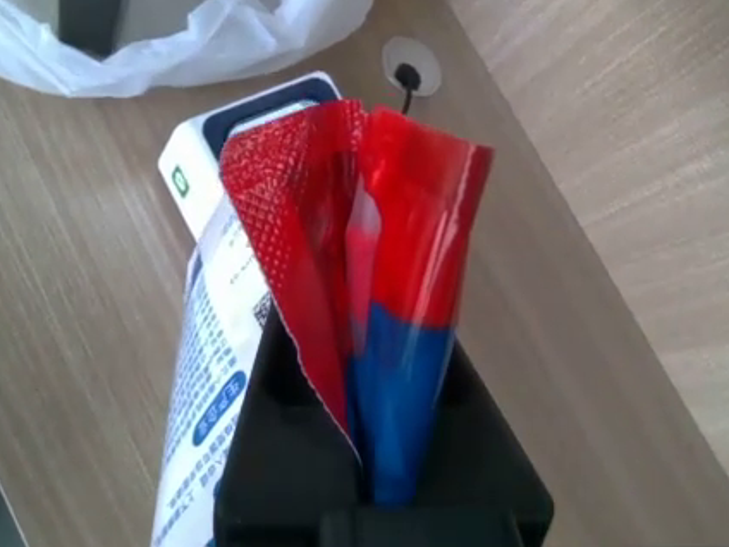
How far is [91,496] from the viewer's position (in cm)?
28.4

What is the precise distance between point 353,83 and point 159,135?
0.560ft

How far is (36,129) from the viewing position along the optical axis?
318mm

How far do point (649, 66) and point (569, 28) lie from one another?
6.4cm

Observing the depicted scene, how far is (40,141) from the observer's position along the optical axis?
12.47 inches

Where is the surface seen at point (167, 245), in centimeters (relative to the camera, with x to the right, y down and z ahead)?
(-12.4, -1.8, 33.9)

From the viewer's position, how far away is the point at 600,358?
49.2 centimetres

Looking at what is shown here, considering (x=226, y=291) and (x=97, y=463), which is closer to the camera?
(x=226, y=291)

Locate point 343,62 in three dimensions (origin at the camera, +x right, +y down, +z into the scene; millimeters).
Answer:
(-18, -172, 453)

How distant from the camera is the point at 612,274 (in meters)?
0.49

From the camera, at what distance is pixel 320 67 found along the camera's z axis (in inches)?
17.41

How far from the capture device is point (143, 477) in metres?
0.30

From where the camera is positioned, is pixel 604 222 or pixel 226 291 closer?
pixel 226 291

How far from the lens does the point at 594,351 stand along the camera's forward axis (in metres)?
0.49

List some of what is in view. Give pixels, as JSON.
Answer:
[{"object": "scanner", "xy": [241, 131]}]

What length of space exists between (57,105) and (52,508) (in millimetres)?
238

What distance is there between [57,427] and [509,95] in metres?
0.42

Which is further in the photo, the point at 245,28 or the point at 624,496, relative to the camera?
the point at 624,496
